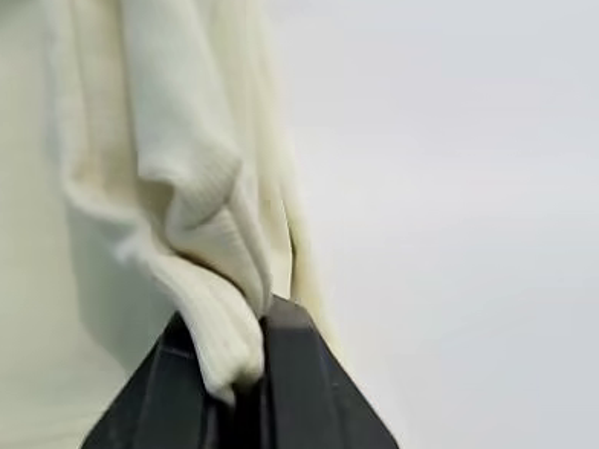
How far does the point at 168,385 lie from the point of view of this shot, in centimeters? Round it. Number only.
6
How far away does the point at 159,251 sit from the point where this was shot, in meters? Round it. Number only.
0.07
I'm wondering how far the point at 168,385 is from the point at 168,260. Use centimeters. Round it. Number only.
2
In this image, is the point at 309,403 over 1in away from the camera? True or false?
True.
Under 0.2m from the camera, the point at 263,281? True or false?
True.
